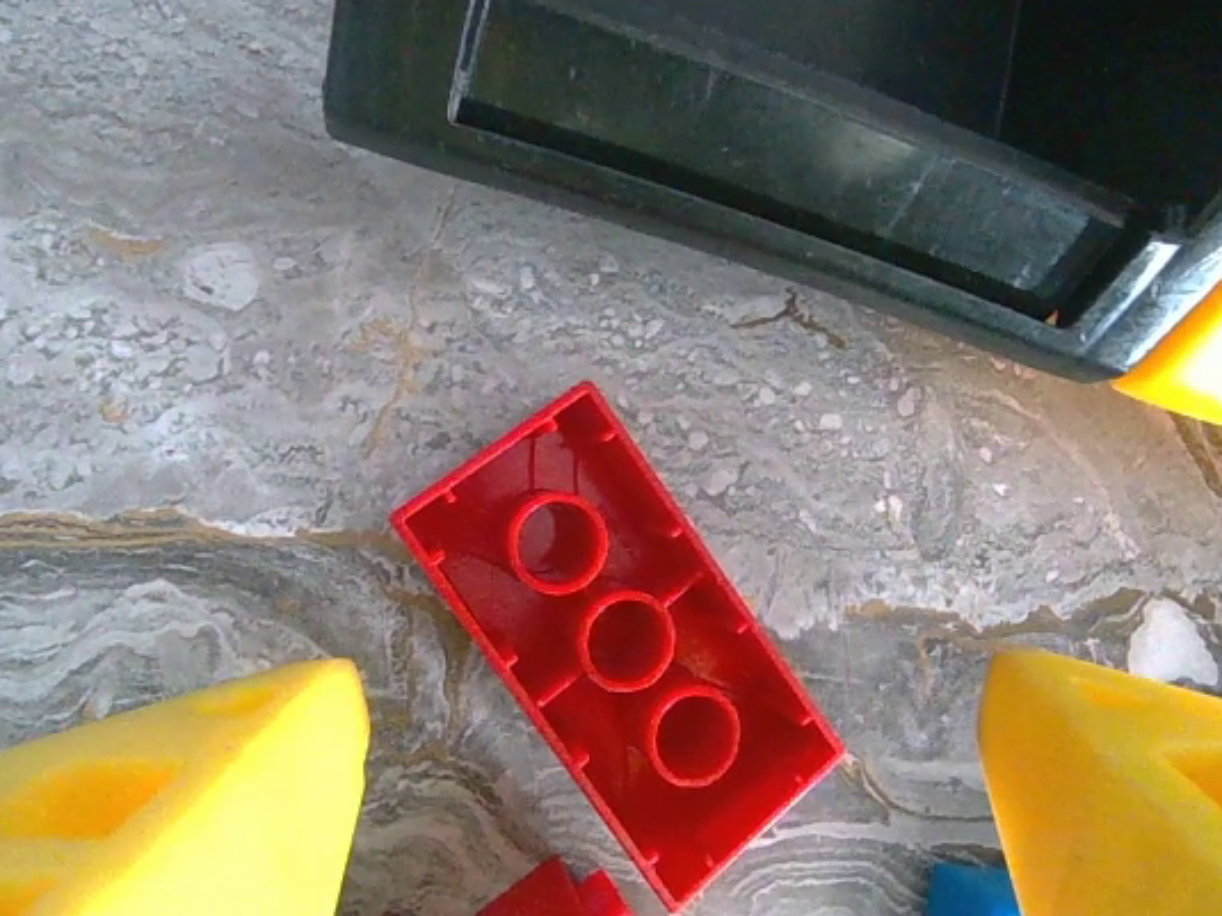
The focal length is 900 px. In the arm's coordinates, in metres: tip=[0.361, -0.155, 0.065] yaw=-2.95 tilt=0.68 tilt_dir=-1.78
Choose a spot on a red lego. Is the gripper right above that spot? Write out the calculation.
Red lego: pixel (556, 544)
Where the gripper would land: (605, 665)
Offset right in the picture ≈ -0.006 m
Offset up in the picture ≈ 0.016 m
Picture right, in the arm's axes = (cos(yaw), sin(yaw)) = (cos(-2.95), sin(-2.95)) = (-0.982, -0.190)
Picture up, in the arm's axes = (-sin(yaw), cos(yaw)) = (0.190, -0.982)
Move = offset right × picture right + offset up × picture up = -0.006 × (-0.982, -0.190) + 0.016 × (0.190, -0.982) = (0.009, -0.015) m
Target = tip + move = (0.361, -0.155) + (0.009, -0.015) = (0.370, -0.170) m
Length of the move = √(0.009² + (-0.015)²) = 0.017 m
Lined up (within 0.02 m)? 0.017 < 0.02, so yes
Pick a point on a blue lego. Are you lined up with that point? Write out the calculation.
Blue lego: pixel (981, 882)
Where the gripper would land: (605, 665)
Offset right in the picture ≈ 0.067 m
Offset up in the picture ≈ -0.039 m
Picture right, in the arm's axes = (cos(yaw), sin(yaw)) = (cos(-2.95), sin(-2.95)) = (-0.982, -0.190)
Picture up, in the arm's axes = (-sin(yaw), cos(yaw)) = (0.190, -0.982)
Move = offset right × picture right + offset up × picture up = 0.067 × (-0.982, -0.190) + (-0.039) × (0.190, -0.982) = (-0.073, 0.026) m
Target = tip + move = (0.361, -0.155) + (-0.073, 0.026) = (0.288, -0.129) m
Length of the move = √((-0.073)² + 0.026²) = 0.077 m
Lined up (within 0.02 m)? 0.077 ≥ 0.02, so no
